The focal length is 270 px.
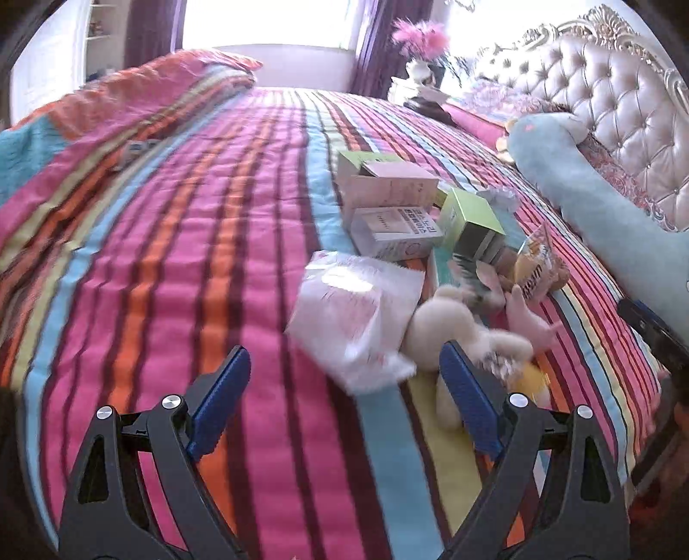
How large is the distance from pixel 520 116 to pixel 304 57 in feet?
6.93

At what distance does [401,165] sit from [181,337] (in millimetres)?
259

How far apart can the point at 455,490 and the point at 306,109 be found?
2.778 feet

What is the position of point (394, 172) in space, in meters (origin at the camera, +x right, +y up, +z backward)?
(0.050, 0.107, -0.242)

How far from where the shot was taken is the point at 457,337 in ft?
0.49

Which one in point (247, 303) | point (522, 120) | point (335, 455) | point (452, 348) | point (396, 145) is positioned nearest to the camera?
point (452, 348)

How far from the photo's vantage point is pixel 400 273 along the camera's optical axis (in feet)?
0.64

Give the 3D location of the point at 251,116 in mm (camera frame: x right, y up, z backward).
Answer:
(-225, 401, -528)

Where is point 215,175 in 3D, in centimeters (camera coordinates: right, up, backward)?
(-16.9, 13.9, -30.0)

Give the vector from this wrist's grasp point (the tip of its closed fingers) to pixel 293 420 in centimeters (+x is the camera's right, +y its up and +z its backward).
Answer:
(-2.8, -4.5, -0.4)

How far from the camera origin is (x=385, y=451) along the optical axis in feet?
0.42

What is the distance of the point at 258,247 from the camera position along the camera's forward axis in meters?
0.22

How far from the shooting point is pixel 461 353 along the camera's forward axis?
0.316 ft

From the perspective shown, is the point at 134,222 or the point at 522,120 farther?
the point at 522,120

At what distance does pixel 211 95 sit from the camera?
510 mm

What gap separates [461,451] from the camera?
131mm

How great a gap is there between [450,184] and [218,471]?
0.48 m

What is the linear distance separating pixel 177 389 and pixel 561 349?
33.8cm

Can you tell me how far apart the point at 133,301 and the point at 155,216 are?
116mm

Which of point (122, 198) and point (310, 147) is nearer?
point (122, 198)

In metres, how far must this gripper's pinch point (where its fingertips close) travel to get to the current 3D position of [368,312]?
0.03

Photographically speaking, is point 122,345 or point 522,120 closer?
point 122,345

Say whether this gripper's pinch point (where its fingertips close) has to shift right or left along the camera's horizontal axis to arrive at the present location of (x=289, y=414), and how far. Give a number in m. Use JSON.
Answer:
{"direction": "left", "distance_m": 0.031}

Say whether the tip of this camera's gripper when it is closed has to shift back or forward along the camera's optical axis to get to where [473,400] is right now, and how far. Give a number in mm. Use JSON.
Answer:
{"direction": "back", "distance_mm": 53}

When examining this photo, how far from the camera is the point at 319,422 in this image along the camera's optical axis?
136mm

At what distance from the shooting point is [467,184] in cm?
43.3

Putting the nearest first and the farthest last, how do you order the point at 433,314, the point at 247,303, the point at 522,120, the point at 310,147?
the point at 433,314 → the point at 247,303 → the point at 310,147 → the point at 522,120
